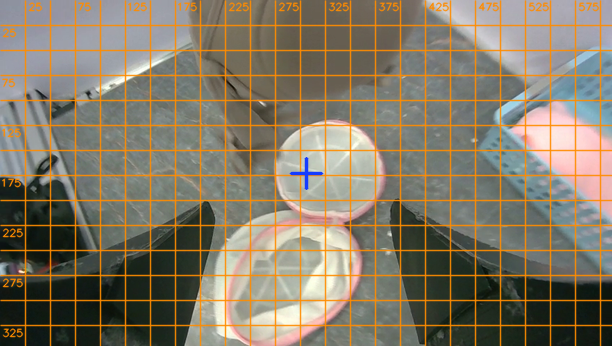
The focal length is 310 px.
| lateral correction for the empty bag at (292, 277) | left |
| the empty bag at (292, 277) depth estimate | 406 millimetres |
